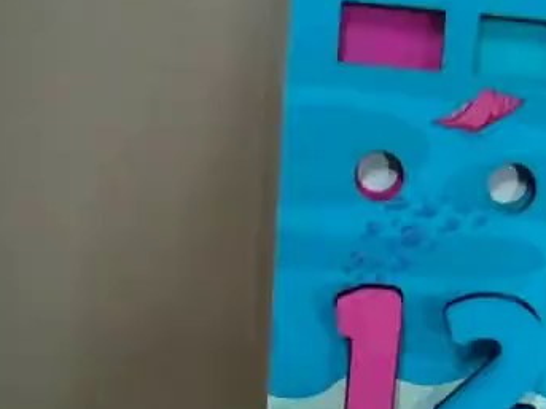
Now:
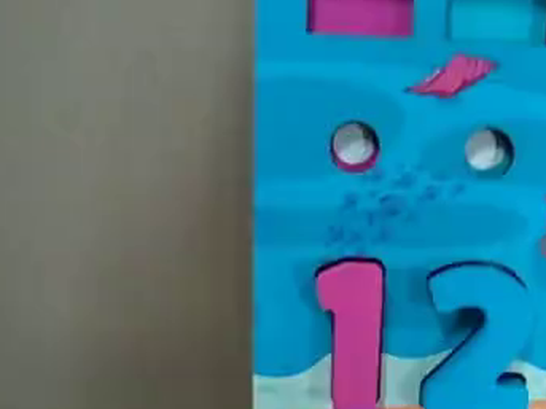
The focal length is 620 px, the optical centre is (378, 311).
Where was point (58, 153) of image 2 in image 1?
[84, 168]
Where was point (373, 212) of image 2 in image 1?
[394, 241]
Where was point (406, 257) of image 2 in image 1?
[425, 286]
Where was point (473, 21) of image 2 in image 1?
[502, 57]
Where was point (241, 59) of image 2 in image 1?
[270, 84]
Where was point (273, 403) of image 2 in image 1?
out of view
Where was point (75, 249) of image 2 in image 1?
[97, 263]
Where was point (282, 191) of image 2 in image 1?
[306, 216]
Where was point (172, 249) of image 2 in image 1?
[194, 267]
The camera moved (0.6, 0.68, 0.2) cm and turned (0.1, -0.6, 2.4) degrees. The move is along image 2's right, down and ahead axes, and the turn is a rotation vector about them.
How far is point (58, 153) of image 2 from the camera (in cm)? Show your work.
Same point in image 1: (84, 168)
Lens distortion: small
Corrected for the turn = (84, 168) rotated by (-0.1, 0.6, -2.4) degrees = (86, 182)
Shift in y = 182 - 153 = 29 px
Pixels from centre = 182 - 311 = -129 px
Depth = (focal length * move down - pixels from centre * move ahead) / shift = (620 * 0.68 - (-129) * 0.2) / 29 = (421.6 - (-25.8)) / 29 = 447.4 / 29 = 15.4 cm
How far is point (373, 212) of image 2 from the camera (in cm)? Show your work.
Same point in image 1: (394, 241)
Lens distortion: small
Corrected for the turn = (394, 241) rotated by (-0.1, 0.6, -2.4) degrees = (398, 241)
Shift in y = 241 - 212 = 29 px
Pixels from centre = 241 - 311 = -70 px
Depth = (focal length * move down - pixels from centre * move ahead) / shift = (620 * 0.68 - (-70) * 0.2) / 29 = (421.6 - (-14)) / 29 = 435.6 / 29 = 15.0 cm
